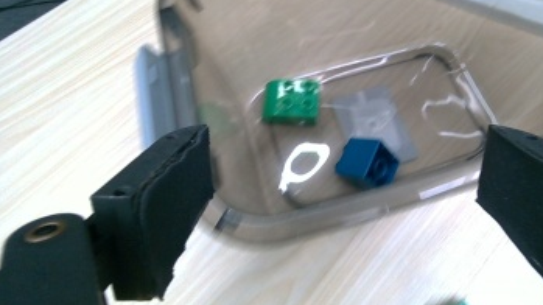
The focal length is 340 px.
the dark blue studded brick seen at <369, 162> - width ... 4.2 centimetres.
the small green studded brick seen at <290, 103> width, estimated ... 4.5 centimetres.
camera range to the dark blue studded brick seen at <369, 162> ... 23.9 centimetres.
